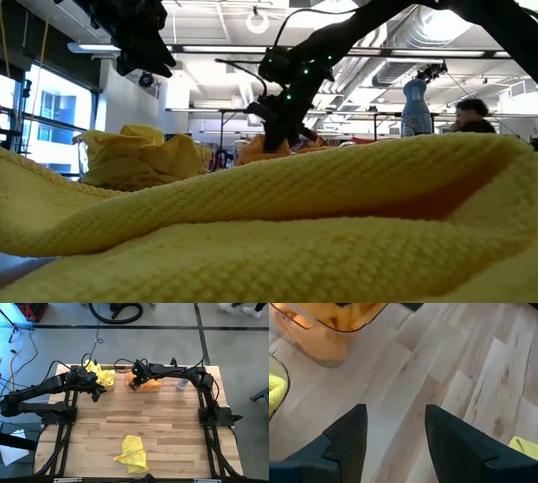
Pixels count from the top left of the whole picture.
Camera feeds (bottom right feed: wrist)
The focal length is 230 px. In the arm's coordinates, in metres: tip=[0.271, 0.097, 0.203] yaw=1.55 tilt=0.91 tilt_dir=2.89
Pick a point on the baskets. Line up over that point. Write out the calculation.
Baskets: at (284, 305)
Where the gripper would land: (338, 476)
Error right in the picture ~ -0.094 m
Error up in the picture ~ 0.179 m
Picture right, in the arm's axes = (cos(yaw), sin(yaw)) = (cos(1.55), sin(1.55)) = (0.021, 1.000)
Picture up, in the arm's axes = (-sin(yaw), cos(yaw)) = (-1.000, 0.021)
Move = error right * picture right + error up * picture up = -0.094 * (0.021, 1.000) + 0.179 * (-1.000, 0.021) = (-0.181, -0.090) m
Target = tip + move = (0.271, 0.097) + (-0.181, -0.090) = (0.090, 0.007) m
Length of the move = sqrt((-0.181)**2 + (-0.090)**2) = 0.202 m
Lined up before moving (within 0.02 m)? 0.202 >= 0.02, so no
